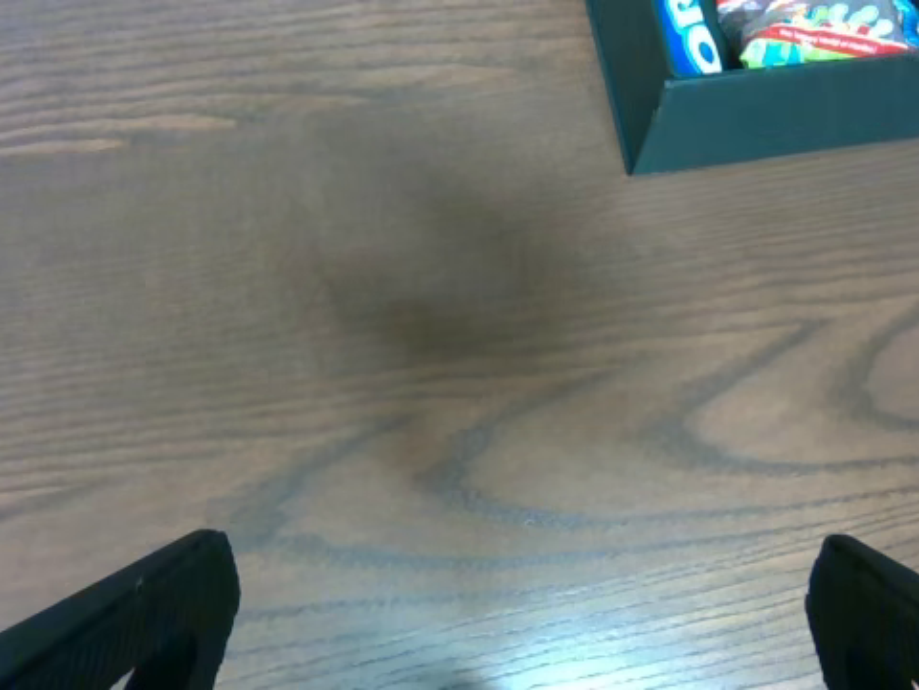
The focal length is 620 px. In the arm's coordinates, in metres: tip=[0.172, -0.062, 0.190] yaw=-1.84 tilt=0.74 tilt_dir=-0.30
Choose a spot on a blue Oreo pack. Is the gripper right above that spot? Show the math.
Blue Oreo pack: at (690, 41)
Spot straight below the gripper: (499, 541)
Gap right in the picture ~ 0.089 m
Gap up in the picture ~ 0.238 m
Picture right, in the arm's axes = (cos(yaw), sin(yaw)) = (cos(-1.84), sin(-1.84)) = (-0.266, -0.964)
Picture up, in the arm's axes = (-sin(yaw), cos(yaw)) = (0.964, -0.266)
Move = gap right * picture right + gap up * picture up = 0.089 * (-0.266, -0.964) + 0.238 * (0.964, -0.266) = (0.206, -0.149) m
Target = tip + move = (0.172, -0.062) + (0.206, -0.149) = (0.378, -0.211) m
Distance to move = sqrt(0.206**2 + (-0.149)**2) = 0.254 m
Lined up (within 0.02 m)? 0.254 >= 0.02, so no
